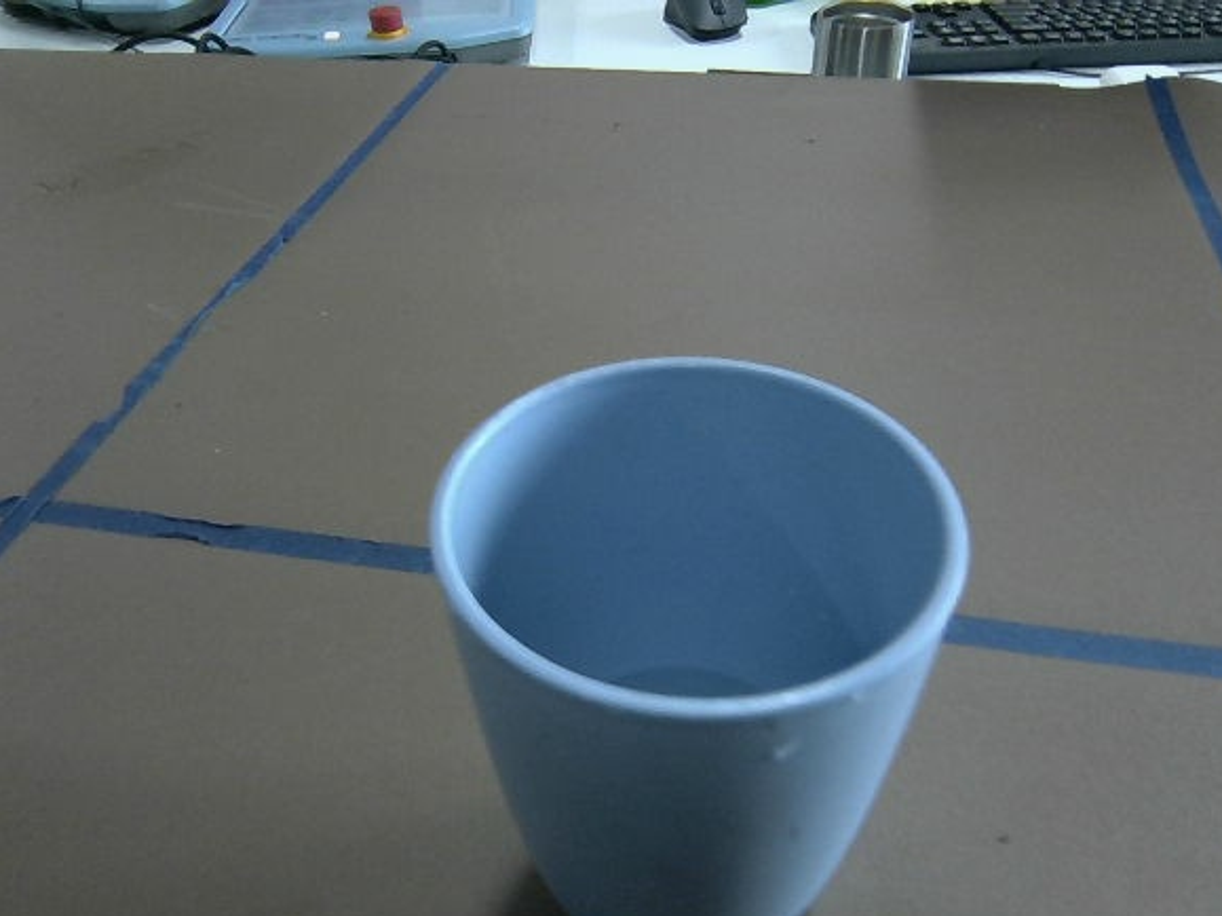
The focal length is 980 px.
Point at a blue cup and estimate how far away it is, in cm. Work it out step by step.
Position in the image: (703, 558)
Endpoints: (556, 896), (768, 367)
Apparent size = √((768 - 556)² + (896 - 367)²) = 570 px
True size ≈ 10.5 cm
Distance = focal length · true size / apparent size = 980 · 10.5 / 570 = 18.1 cm
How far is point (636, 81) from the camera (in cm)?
56.3
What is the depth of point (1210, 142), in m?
0.47
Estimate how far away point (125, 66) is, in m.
0.61
